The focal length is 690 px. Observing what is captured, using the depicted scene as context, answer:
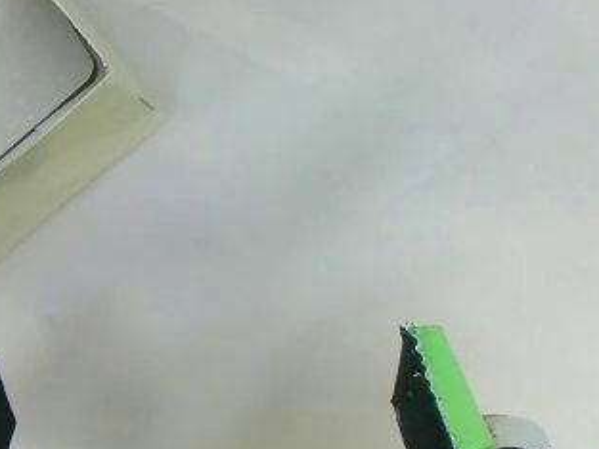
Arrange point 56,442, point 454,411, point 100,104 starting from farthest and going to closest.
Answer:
point 56,442 > point 100,104 > point 454,411

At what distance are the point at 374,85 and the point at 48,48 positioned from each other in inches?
4.69

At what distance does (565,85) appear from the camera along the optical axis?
0.789ft

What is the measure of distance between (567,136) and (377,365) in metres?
0.106

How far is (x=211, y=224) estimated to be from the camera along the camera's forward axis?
23.8 cm

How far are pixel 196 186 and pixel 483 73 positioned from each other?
0.110 metres

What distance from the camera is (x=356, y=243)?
0.783ft

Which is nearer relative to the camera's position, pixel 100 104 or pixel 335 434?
pixel 100 104

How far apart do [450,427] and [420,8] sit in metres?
0.172

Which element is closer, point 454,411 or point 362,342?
point 454,411

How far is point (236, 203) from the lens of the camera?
23.8cm

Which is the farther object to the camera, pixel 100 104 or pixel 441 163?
pixel 441 163

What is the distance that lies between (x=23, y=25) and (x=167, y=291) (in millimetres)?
113

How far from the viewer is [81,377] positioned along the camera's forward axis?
0.237m

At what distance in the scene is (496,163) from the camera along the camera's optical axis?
9.44 inches

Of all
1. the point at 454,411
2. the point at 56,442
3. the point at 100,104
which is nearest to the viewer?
the point at 454,411

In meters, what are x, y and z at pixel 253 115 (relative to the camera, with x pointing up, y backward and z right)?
(0.038, -0.239, -0.016)

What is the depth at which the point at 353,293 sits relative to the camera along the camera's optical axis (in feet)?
0.782

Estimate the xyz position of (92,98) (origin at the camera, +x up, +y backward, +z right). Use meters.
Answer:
(0.032, -0.167, -0.052)

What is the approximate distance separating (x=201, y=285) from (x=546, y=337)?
125 mm

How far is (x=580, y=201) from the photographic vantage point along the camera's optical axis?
240mm

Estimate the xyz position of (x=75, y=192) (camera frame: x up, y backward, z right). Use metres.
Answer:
(0.011, -0.232, -0.077)

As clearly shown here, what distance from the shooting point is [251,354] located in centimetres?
23.8
